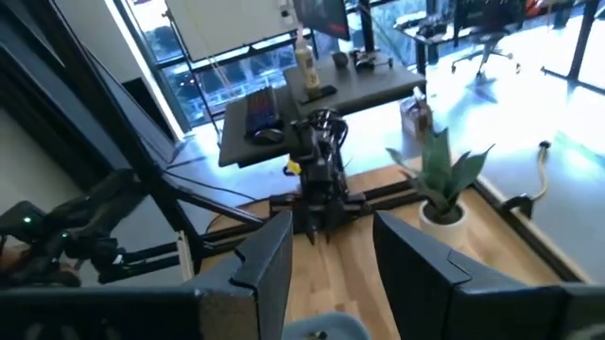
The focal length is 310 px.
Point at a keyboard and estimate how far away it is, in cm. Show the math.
Location: (263, 118)
Opposite edges: (245, 115), (277, 107)
Size in the image = √((277 - 245)² + (115 - 107)²) = 33 px
True size ≈ 13.9 cm
Distance from the camera = focal length × true size / size in the image = 310 × 13.9 / 33 = 130.6 cm
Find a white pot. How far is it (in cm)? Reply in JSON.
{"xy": [448, 232], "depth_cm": 61.9}
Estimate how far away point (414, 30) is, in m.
2.35
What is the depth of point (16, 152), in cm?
212.9
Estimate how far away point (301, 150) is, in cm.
58.9
